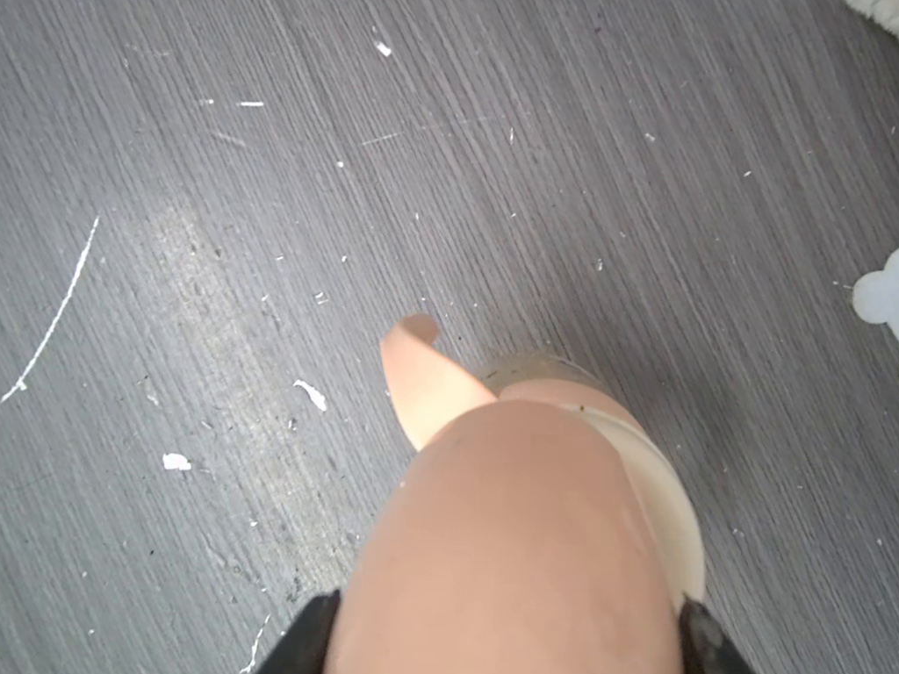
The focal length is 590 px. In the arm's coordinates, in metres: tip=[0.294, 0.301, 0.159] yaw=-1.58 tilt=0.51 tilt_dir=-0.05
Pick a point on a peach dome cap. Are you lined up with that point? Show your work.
Peach dome cap: pixel (499, 536)
Going straight down, the gripper lands at: (531, 628)
Error right in the image ≈ -0.005 m
Error up in the image ≈ 0.020 m
Image right, in the arm's axes = (cos(yaw), sin(yaw)) = (cos(-1.58), sin(-1.58)) = (-0.009, -1.000)
Image up, in the arm's axes = (-sin(yaw), cos(yaw)) = (1.000, -0.009)
Move = error right * image right + error up * image up = -0.005 * (-0.009, -1.000) + 0.020 * (1.000, -0.009) = (0.020, 0.005) m
Goal = tip + move = (0.294, 0.301) + (0.020, 0.005) = (0.314, 0.306) m
Distance to move = sqrt(0.020^2 + 0.005^2) = 0.021 m
Lined up (within 0.02 m)? 0.021 >= 0.02, so no
